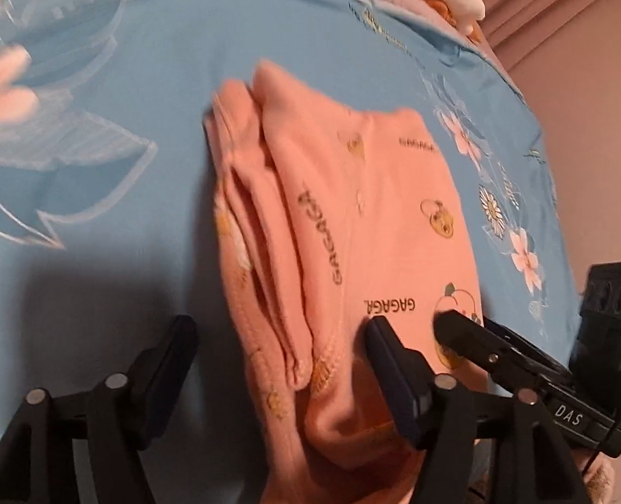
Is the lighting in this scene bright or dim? Dim
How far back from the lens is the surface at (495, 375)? About 130 millimeters from the camera.
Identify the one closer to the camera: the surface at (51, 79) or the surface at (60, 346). The surface at (60, 346) is the nearer one.
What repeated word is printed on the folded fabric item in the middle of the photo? GAGAGA
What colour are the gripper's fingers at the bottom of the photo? Black
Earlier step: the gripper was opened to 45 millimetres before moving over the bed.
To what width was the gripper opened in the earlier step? The gripper was opened to 45 millimetres.
